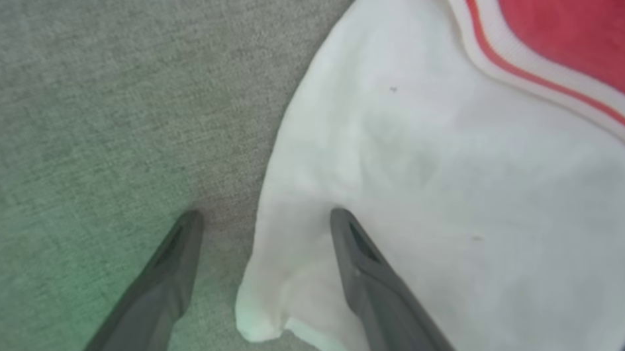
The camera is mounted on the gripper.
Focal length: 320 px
**Question:** Camera distance of the spot at (x=204, y=301) (m)?
**Answer:** approx. 0.099 m

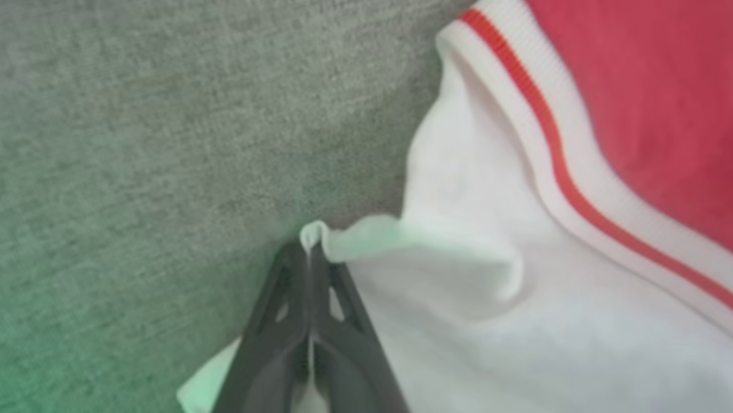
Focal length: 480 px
**Question:** Camera distance of the spot at (x=331, y=259) (m)?
**Answer:** approx. 0.091 m

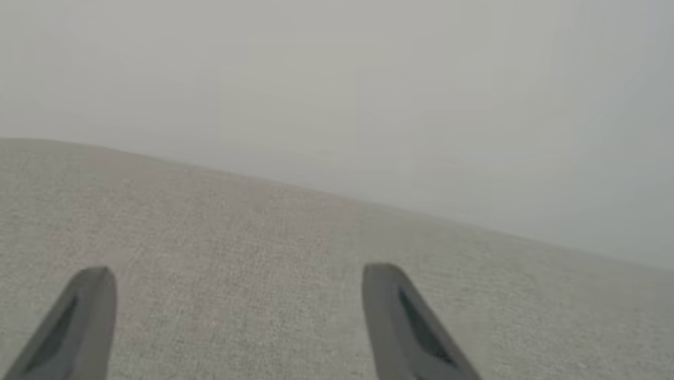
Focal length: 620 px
**Question:** Camera distance of the spot at (x=386, y=169) (m)?
**Answer:** approx. 0.674 m

